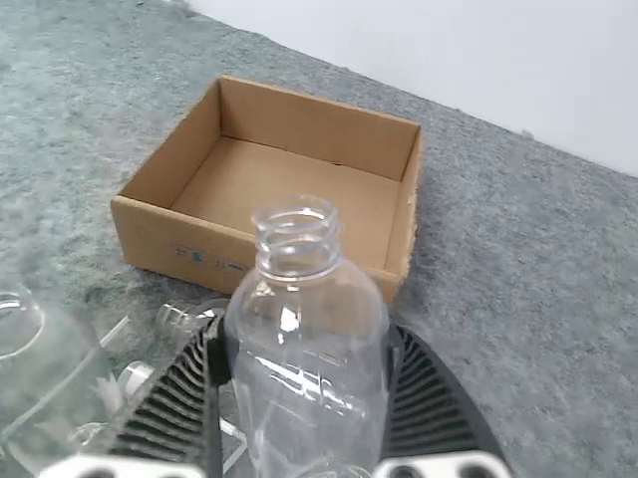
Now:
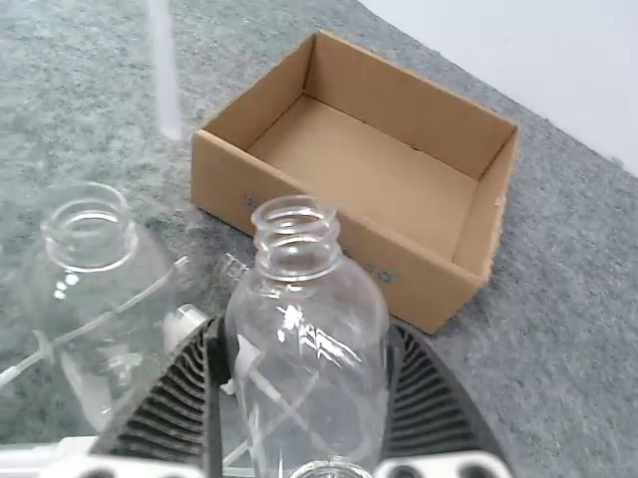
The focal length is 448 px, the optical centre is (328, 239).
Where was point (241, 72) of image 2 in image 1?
[160, 127]
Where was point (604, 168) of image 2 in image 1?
[517, 143]
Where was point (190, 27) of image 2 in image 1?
[104, 95]
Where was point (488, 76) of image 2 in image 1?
[397, 81]
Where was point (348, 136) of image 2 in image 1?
[271, 167]
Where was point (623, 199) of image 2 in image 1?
[539, 168]
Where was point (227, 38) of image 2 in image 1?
[141, 98]
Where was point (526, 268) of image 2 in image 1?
[457, 253]
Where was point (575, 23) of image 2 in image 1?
[459, 18]
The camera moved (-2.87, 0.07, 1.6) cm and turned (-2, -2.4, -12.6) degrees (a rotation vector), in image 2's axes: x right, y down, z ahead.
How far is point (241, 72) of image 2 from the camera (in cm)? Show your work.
Match in image 1: (160, 127)
Lens distortion: small
Without the rotation = (160, 127) rotated by (2, 2.4, 12.6) degrees = (209, 80)
Shift in x = 209 - 241 = -32 px
Pixels from centre = 209 - 328 = -119 px
Depth = (focal length × move right - pixels from centre × move ahead) / shift = (448 × (-2.87) - (-119) × 1.6) / (-32) = (-1285.76 - (-190.4)) / (-32) = -1095.36 / (-32) = 34.2 cm
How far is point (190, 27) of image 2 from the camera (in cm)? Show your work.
Match in image 1: (104, 95)
Lens distortion: small
Without the rotation = (104, 95) rotated by (2, 2.4, 12.6) degrees = (162, 37)
Shift in x = 162 - 190 = -28 px
Pixels from centre = 162 - 328 = -166 px
Depth = (focal length × move right - pixels from centre × move ahead) / shift = (448 × (-2.87) - (-166) × 1.6) / (-28) = (-1285.76 - (-265.6)) / (-28) = -1020.16 / (-28) = 36.4 cm
